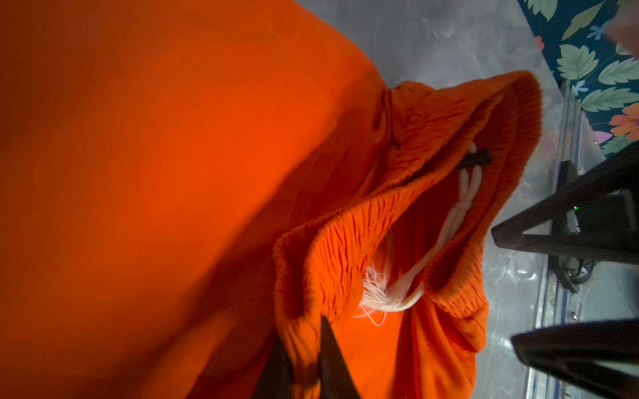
At what distance from the camera does the ribbed orange waistband located at [332, 248] appear?
Answer:
Around 10 cm
I want to know how far the surface at [206, 163] is from the camera.
Answer:
Around 10 cm
Which is nearest the camera out of the black toggle located at [478, 160] and the surface at [45, 75]?
Answer:
The surface at [45, 75]
What distance is the white drawstring located at [459, 207] from the camera at?
Answer:
Around 15 cm
Which of the surface at [306, 20] and the surface at [81, 227] is the camera farther from?
Answer:
The surface at [306, 20]
I'm checking: the surface at [196, 48] further than 4.4 cm from the camera? Yes or no?
Answer:
Yes
How far into the scene is the surface at [317, 292], counting from the camera?
Answer:
Around 8 cm
Let me know whether the surface at [442, 136] is farther from the camera than 9 cm. Yes or no?
Answer:
Yes
